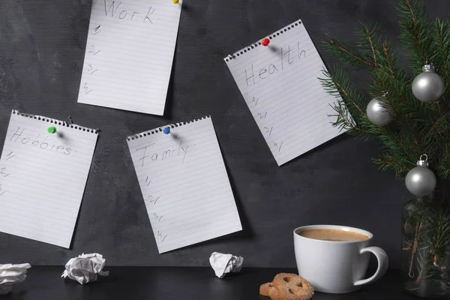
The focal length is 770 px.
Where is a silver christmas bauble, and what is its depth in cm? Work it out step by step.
Location: (421, 178)
Edge pixels: (419, 196), (423, 154)
Apparent size = √((423 − 419)² + (196 − 154)²) = 42 px
Actual size ≈ 5.0 cm
Depth = focal length × actual size / apparent size = 770 × 5.0 / 42 = 91.7 cm
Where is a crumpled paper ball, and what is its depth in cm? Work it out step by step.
Location: (85, 268)
Edge pixels: (62, 273), (104, 264)
Apparent size = √((104 − 62)² + (273 − 264)²) = 43 px
Actual size ≈ 5.7 cm
Depth = focal length × actual size / apparent size = 770 × 5.7 / 43 = 102.1 cm
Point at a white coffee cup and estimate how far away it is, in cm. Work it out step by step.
Location: (337, 260)
Edge pixels: (295, 254), (387, 268)
Apparent size = √((387 − 295)² + (268 − 254)²) = 93 px
Actual size ≈ 11.7 cm
Depth = focal length × actual size / apparent size = 770 × 11.7 / 93 = 96.9 cm
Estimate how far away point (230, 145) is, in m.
1.097
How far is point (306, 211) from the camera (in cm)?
109.9
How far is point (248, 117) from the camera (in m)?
1.095
